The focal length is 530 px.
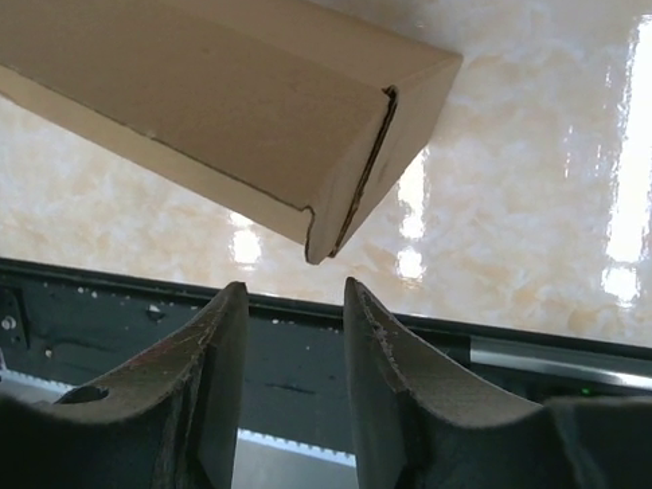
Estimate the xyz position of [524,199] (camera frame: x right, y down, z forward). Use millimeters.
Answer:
(125, -29, 333)

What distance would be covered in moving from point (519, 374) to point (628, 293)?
89mm

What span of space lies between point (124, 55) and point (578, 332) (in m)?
0.321

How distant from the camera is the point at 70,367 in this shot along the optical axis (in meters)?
0.528

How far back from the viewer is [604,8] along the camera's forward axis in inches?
11.15

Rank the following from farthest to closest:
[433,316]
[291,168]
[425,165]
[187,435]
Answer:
[433,316] → [425,165] → [291,168] → [187,435]

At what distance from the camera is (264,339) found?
0.437 metres

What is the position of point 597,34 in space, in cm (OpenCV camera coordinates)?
(15.1, -11.7, 28.9)

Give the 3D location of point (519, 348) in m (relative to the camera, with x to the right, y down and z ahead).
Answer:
(0.133, 0.071, 0.369)

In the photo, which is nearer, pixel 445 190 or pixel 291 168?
pixel 291 168

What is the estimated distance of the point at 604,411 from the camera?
1.38 inches

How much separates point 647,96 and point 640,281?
0.112 m

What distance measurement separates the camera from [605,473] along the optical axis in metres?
0.032

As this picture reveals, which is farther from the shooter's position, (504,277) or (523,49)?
(504,277)

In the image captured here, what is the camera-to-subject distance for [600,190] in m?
0.317

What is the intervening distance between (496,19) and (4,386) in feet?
2.001

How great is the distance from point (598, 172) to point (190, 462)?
0.310 m

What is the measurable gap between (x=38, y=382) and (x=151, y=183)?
11.35 inches

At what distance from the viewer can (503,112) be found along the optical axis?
0.319 meters

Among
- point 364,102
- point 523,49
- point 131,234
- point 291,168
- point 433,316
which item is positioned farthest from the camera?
point 131,234

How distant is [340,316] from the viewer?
0.413m

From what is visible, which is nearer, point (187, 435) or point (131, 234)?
point (187, 435)

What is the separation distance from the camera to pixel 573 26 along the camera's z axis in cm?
29.1
